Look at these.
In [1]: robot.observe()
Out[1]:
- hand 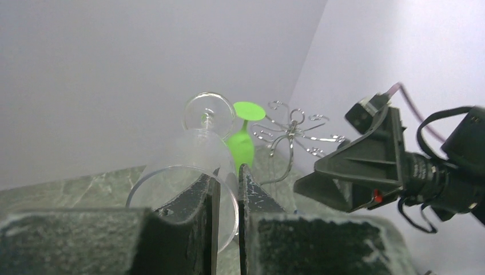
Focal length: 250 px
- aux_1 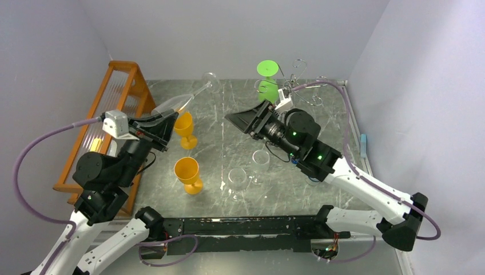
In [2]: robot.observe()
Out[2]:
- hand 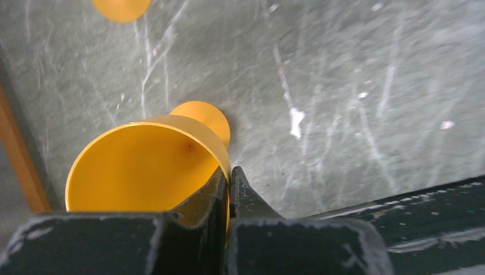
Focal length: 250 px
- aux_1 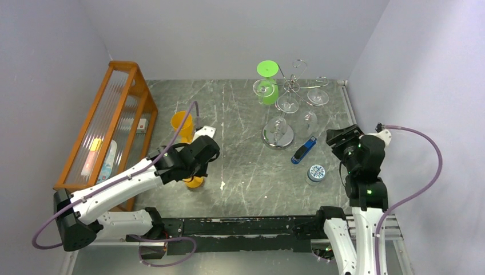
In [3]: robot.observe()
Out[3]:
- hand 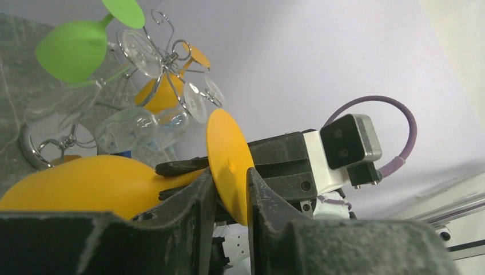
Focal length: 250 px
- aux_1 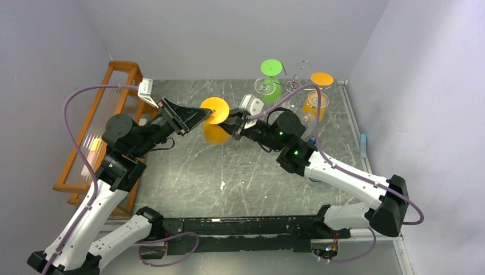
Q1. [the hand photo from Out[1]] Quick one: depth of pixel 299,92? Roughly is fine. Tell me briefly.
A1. Depth: 1.02 meters.

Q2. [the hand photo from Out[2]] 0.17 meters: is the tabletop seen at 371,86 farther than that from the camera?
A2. yes

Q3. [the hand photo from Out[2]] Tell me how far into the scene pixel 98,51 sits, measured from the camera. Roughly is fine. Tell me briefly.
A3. Looks like 0.29 meters.

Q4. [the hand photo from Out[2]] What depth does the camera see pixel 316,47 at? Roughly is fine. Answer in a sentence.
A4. It's roughly 0.28 meters from the lens.

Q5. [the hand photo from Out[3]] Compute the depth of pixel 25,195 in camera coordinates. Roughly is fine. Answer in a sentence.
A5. The depth is 0.15 meters.

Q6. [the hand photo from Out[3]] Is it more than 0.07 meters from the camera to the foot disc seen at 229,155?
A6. yes

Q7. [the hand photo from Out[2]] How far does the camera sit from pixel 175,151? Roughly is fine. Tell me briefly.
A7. Approximately 0.20 meters.

